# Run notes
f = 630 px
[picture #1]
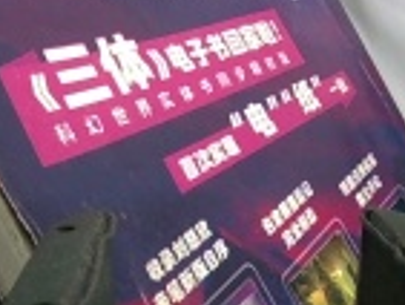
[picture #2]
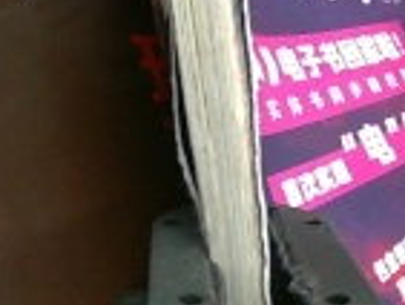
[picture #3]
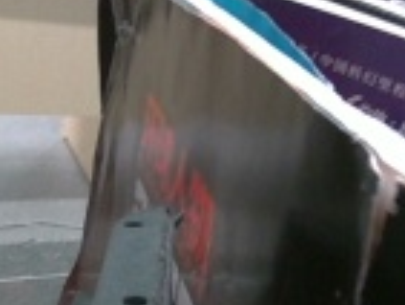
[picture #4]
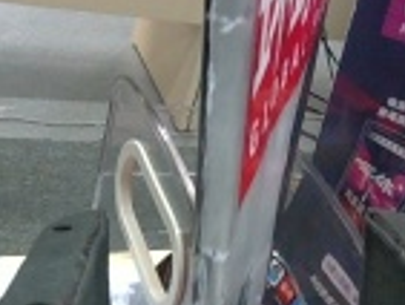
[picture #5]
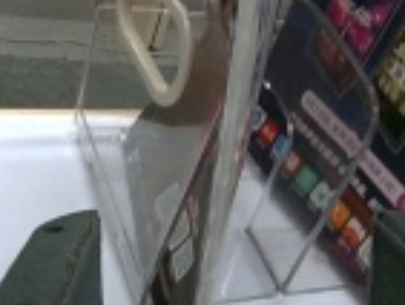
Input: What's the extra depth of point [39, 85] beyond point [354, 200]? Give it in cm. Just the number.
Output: 121.3
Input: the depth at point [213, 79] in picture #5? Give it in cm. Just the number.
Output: 23.2
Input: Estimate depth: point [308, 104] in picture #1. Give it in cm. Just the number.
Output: 21.8
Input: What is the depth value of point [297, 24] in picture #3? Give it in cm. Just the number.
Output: 20.2
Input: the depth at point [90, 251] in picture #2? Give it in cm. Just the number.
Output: 10.7
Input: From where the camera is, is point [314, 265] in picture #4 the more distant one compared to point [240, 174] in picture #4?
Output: yes
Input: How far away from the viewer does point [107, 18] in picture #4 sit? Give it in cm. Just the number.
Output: 239.0
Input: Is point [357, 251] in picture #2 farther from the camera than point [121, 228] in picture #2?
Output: yes
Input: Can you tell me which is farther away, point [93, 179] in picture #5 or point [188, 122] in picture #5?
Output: point [93, 179] in picture #5
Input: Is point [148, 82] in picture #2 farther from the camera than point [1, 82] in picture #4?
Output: no
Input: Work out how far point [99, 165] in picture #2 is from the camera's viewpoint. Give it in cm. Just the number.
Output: 11.7
